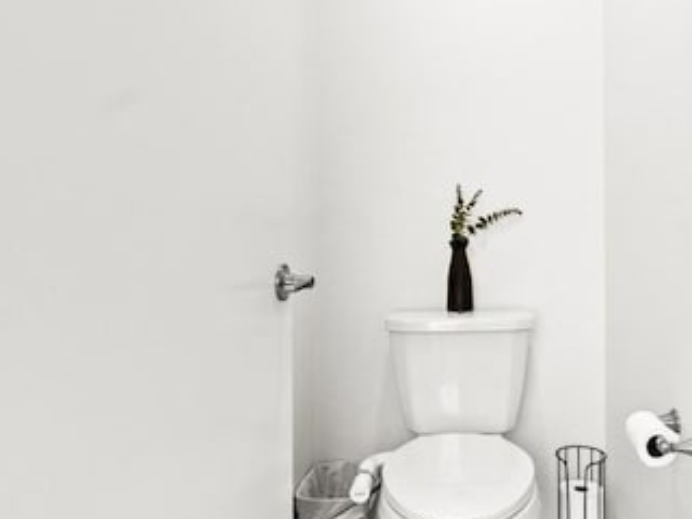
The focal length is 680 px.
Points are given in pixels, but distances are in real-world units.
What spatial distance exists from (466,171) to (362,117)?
37 centimetres

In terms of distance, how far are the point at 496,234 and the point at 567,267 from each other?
247 millimetres

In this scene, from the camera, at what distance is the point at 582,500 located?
5.87 feet

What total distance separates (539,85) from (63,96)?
5.70 feet

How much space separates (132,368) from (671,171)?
1171 mm

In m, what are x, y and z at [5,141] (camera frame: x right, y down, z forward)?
(-0.25, -0.09, 0.56)

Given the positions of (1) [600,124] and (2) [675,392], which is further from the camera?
(1) [600,124]

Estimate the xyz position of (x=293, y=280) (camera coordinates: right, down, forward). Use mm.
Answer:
(-82, 35, 1163)

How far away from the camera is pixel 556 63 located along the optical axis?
6.82 ft

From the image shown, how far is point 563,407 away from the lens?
202 centimetres

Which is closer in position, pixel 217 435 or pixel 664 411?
pixel 217 435

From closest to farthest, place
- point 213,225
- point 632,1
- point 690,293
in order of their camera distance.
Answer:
point 213,225 < point 690,293 < point 632,1

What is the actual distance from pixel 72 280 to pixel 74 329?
0.14ft

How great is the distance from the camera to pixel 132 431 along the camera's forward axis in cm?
72

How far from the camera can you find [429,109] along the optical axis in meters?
2.14

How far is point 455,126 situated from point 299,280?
1139 millimetres

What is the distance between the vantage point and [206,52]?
90 cm

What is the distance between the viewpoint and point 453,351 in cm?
183

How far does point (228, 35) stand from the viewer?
967 mm

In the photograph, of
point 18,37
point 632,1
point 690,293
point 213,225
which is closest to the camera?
point 18,37

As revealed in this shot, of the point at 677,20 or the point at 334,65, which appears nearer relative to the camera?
the point at 677,20

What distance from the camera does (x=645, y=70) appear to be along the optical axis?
160 centimetres

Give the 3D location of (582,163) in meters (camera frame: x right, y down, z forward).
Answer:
(0.75, -0.30, 2.05)
